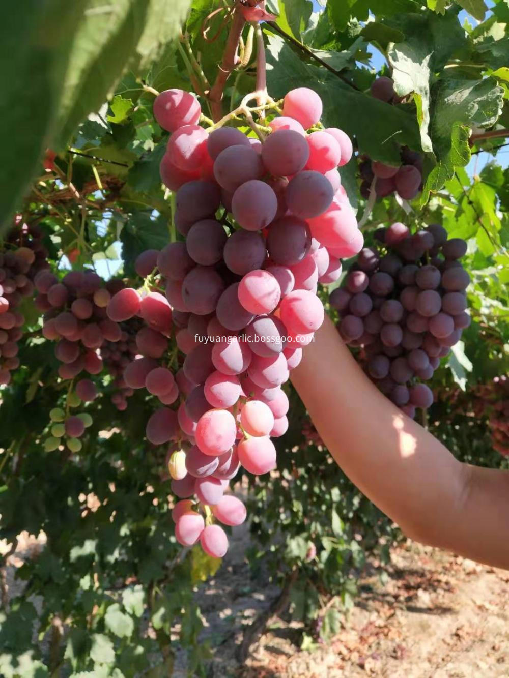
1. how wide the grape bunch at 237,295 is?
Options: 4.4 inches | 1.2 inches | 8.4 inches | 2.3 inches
4.4 inches
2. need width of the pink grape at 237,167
1.0 inches
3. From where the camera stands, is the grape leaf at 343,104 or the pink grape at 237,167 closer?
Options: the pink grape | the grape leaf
the pink grape
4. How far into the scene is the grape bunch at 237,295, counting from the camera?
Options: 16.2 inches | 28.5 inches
16.2 inches
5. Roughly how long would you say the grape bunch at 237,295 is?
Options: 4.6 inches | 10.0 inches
10.0 inches
